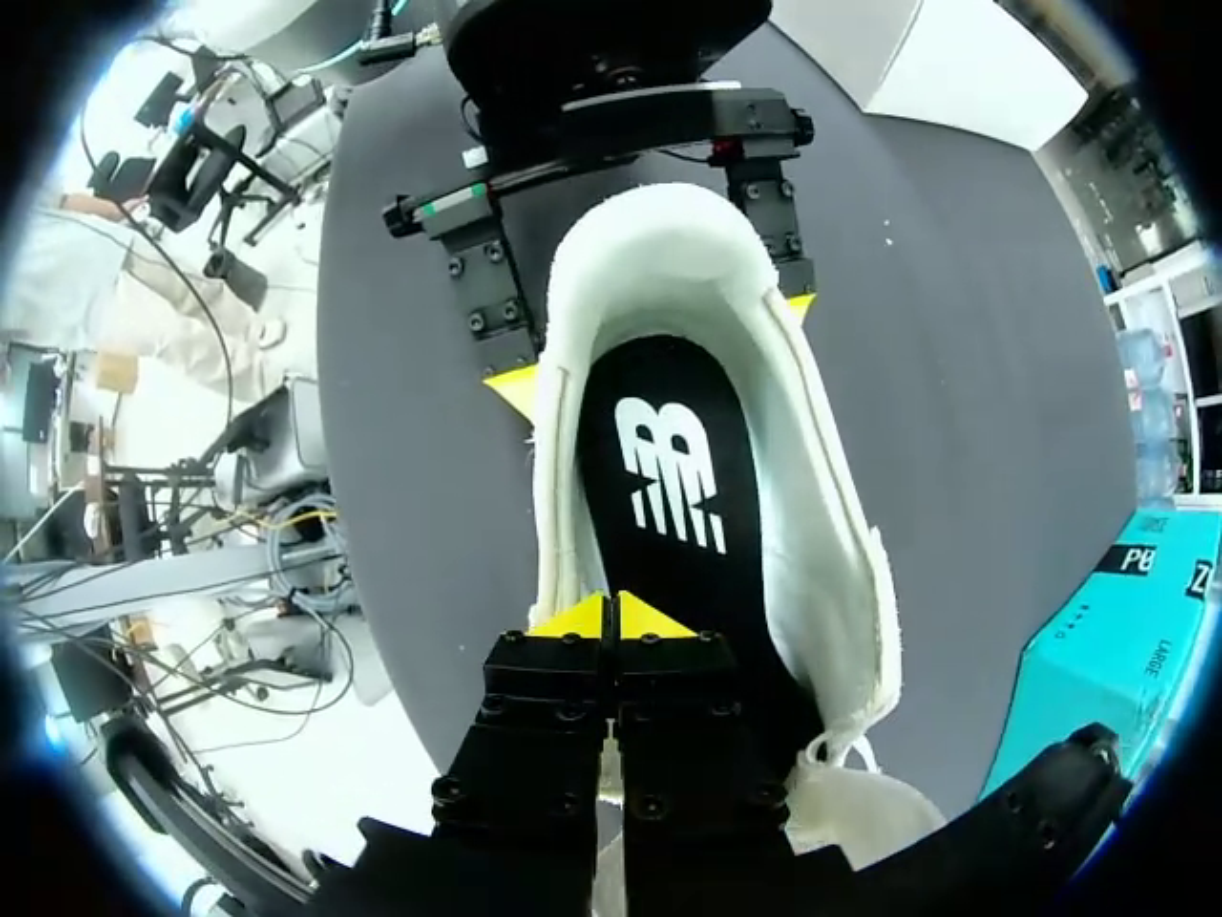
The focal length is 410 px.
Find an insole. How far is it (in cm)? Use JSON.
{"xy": [663, 444], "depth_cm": 13.5}
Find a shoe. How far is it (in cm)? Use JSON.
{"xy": [694, 482], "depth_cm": 13.6}
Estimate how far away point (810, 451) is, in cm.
9.1
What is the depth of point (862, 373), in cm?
16.9
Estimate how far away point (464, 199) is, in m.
0.10
